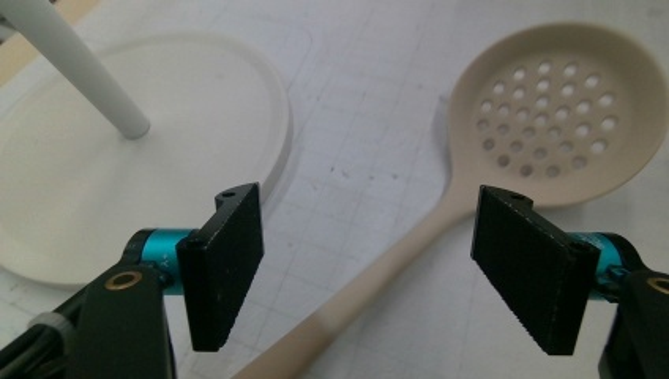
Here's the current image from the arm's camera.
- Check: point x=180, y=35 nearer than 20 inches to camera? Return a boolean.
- true
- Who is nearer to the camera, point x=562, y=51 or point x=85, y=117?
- point x=562, y=51
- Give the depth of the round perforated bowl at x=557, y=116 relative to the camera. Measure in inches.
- 7.5 inches
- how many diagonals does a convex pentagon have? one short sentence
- A convex pentagon has five diagonals.
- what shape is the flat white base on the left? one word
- Round
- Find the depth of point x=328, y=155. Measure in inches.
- 8.9 inches
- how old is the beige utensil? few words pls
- can't tell from the photo
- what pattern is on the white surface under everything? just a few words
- faint grid lines
